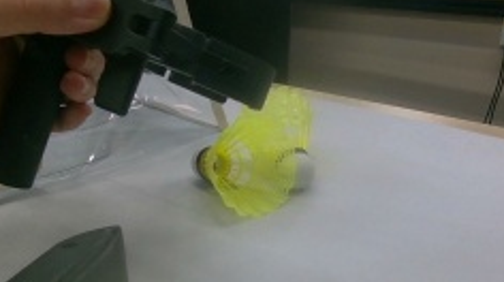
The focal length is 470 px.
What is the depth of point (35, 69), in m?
0.227
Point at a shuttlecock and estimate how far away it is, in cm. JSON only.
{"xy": [257, 167], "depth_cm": 33.8}
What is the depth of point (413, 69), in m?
1.597
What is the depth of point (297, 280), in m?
0.245
